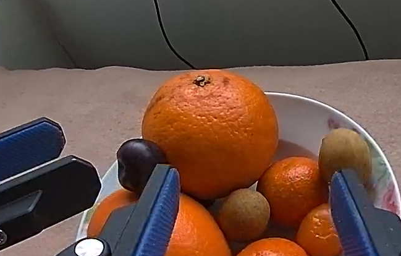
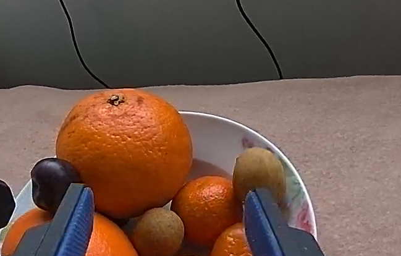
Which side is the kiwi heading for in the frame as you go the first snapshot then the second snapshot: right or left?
left
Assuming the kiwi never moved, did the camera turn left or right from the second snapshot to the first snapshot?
left
